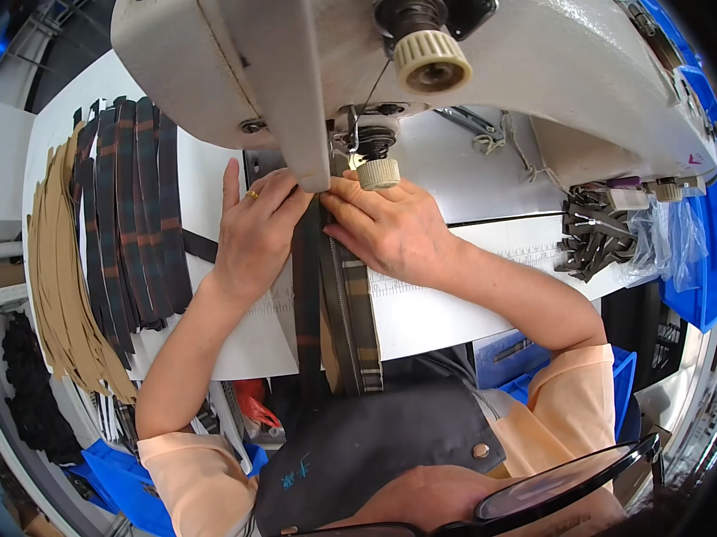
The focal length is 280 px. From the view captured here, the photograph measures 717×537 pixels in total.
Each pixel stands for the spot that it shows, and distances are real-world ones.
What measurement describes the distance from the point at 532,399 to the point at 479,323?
0.119 metres

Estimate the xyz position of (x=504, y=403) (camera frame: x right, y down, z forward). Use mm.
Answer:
(180, 160, 271)

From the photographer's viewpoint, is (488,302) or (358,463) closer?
(358,463)

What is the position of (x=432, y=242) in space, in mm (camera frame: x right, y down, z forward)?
(58, -20, 211)

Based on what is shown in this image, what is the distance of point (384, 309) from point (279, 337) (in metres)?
0.105

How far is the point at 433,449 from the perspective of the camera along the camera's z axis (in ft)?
0.638

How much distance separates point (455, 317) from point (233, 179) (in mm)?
244

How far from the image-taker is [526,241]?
0.267 metres

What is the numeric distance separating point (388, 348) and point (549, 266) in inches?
8.46

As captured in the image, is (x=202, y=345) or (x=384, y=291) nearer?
(x=202, y=345)

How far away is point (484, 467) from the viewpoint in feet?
0.532

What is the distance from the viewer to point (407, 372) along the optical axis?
0.399 meters

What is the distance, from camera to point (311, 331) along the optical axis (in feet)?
0.786

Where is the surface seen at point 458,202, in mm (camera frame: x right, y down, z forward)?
(99, -66, 255)

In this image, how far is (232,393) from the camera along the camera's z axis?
18.55 inches

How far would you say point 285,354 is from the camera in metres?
0.255

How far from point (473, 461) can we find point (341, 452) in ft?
0.381

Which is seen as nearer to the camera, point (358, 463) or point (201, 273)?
point (358, 463)

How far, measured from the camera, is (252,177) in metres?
0.237

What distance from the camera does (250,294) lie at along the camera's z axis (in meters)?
0.215

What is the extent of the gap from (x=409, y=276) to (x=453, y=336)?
98 mm
